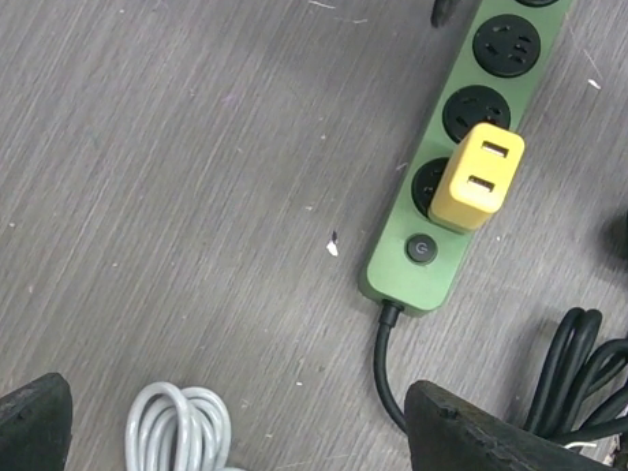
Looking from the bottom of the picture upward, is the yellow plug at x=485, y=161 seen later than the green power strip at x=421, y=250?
Yes

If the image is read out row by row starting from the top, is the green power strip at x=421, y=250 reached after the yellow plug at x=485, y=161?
Yes

